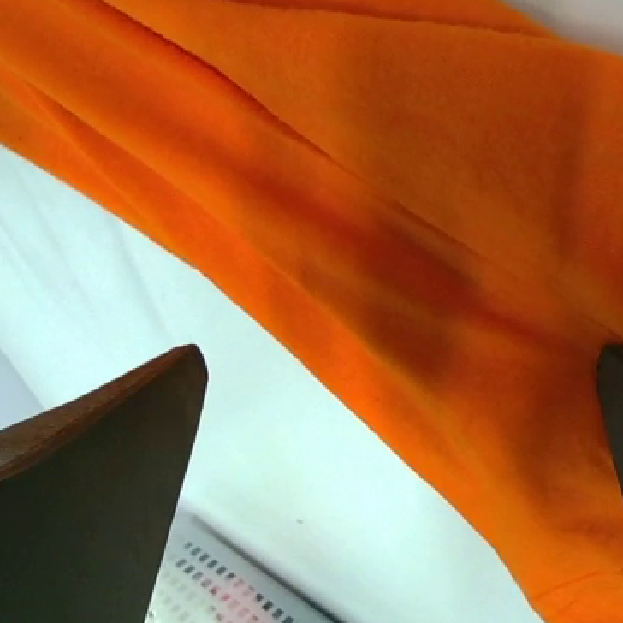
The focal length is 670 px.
Moving the orange cloth located at x=454, y=199 away from the photo's centre by pulling: which side is the puller on, left or right?
(A) left
(B) right
B
If the image were flipped top to bottom before planning, on which side, left or right, would the orange cloth located at x=454, y=199 appear?
(A) left
(B) right
B
